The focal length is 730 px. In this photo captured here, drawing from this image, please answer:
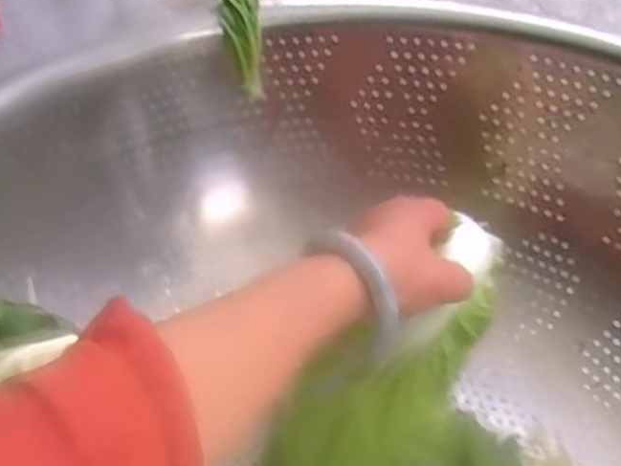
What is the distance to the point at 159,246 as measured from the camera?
0.563 metres

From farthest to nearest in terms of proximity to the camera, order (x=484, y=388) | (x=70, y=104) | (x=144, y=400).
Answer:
1. (x=484, y=388)
2. (x=70, y=104)
3. (x=144, y=400)

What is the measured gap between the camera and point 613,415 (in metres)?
0.522

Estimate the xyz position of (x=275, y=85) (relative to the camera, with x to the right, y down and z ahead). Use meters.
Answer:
(-0.028, -0.110, 0.558)

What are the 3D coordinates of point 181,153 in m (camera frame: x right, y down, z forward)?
(-0.100, -0.061, 0.557)

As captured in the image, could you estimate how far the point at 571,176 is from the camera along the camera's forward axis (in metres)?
0.559

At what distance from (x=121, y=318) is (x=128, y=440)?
0.055 metres

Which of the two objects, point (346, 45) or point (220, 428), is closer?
point (220, 428)

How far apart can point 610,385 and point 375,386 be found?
0.182 meters

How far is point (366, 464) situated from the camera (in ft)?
1.479

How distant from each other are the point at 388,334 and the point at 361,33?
252 millimetres

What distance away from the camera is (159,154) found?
1.802 feet

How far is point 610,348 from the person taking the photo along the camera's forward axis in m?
0.539

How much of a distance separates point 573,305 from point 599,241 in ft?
0.164

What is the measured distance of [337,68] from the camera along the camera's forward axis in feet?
1.831

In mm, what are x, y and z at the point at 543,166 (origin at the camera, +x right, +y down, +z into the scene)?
(169, -47, 565)

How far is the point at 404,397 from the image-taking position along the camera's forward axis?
465 millimetres

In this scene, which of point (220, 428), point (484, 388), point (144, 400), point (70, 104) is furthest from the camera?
point (484, 388)

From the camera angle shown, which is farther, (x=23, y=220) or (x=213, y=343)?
(x=23, y=220)

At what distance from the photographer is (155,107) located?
1.740ft

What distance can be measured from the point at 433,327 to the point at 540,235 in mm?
151

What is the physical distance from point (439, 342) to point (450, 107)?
189mm

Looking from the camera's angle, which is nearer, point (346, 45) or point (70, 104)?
point (70, 104)
